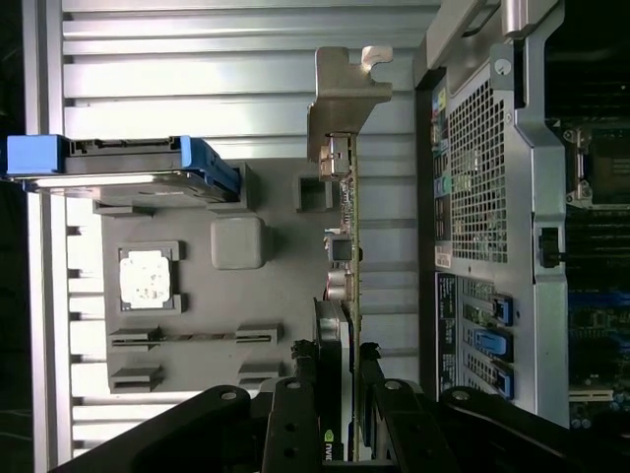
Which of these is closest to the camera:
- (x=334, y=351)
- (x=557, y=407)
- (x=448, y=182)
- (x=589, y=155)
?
(x=334, y=351)

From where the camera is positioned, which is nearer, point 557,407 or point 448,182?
point 557,407

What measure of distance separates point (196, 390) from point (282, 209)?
0.600 feet

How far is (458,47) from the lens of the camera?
0.284m

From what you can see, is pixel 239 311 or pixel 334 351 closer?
pixel 334 351

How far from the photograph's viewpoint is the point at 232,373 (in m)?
0.352

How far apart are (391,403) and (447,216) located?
23.7 centimetres

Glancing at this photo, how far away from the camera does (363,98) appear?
11.8 cm

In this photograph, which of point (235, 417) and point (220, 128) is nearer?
point (235, 417)

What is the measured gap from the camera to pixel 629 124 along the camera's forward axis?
1.102 ft

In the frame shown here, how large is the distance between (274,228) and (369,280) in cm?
10.0

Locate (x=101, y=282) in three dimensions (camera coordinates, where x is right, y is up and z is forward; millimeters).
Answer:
(-197, -38, 357)

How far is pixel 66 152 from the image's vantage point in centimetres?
20.4

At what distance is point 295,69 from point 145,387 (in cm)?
31.2

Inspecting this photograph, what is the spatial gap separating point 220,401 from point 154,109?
0.333m

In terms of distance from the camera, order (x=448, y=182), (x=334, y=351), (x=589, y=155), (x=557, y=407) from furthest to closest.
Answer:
(x=589, y=155) > (x=448, y=182) > (x=557, y=407) > (x=334, y=351)

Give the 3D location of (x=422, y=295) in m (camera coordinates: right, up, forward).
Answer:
(0.096, -0.047, 0.341)

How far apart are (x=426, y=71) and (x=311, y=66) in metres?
0.107

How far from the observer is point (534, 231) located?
0.623 feet

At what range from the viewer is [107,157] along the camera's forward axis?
0.203 metres

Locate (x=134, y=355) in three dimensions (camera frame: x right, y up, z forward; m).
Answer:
(-0.164, -0.104, 0.351)

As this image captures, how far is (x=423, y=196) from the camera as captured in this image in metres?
0.339

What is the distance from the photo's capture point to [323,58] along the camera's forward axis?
119 millimetres
